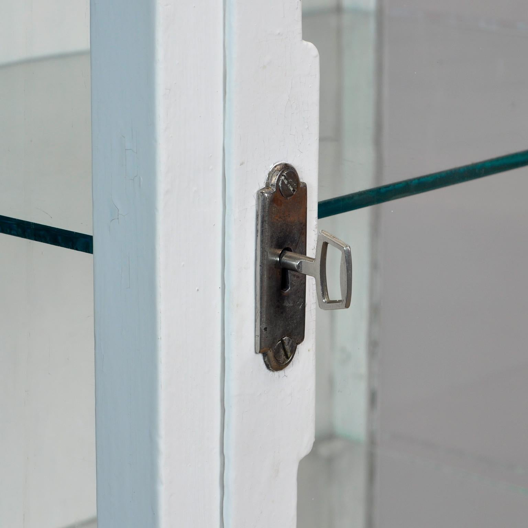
The estimated depth of the metal hardware at (288, 267) from the camera is 38.7 cm.
The estimated length of the metal hardware at (288, 267) is 7.4 cm.
The distance from the camera to the keyhole is 39.1 cm.
The longest visible dimension of the keyhole is 1.6 cm.
